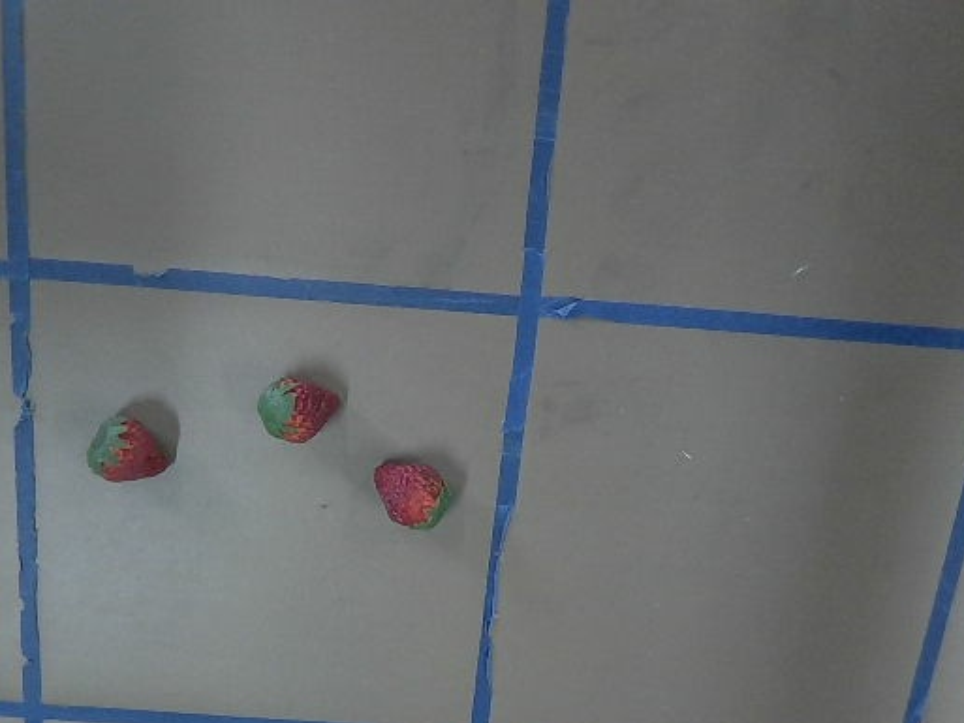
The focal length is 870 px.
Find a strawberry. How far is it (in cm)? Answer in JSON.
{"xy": [416, 496], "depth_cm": 41.4}
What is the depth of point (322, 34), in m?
0.387
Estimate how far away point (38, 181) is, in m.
0.402
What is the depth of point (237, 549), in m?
0.451
